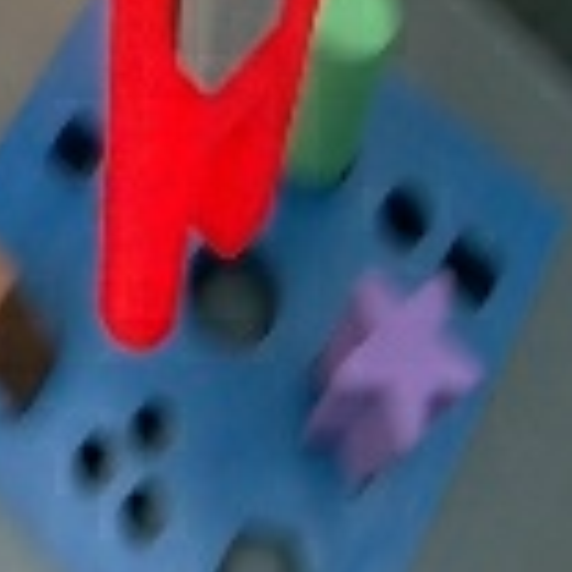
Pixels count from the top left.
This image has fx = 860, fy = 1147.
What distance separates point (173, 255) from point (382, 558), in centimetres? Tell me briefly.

Roughly 20.9 centimeters.

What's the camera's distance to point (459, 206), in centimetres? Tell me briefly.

It's about 40.9 centimeters away.

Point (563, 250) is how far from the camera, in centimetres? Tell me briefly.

Roughly 46.3 centimeters.

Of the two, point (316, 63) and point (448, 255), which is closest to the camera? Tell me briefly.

point (316, 63)

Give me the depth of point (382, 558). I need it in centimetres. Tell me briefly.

37.6 centimeters.

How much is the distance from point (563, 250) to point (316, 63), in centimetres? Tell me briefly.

Around 19.7 centimeters, point to point.

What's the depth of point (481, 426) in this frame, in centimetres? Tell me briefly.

I'd say 44.2 centimeters.

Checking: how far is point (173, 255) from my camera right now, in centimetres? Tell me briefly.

The camera is 19.7 centimeters from point (173, 255).

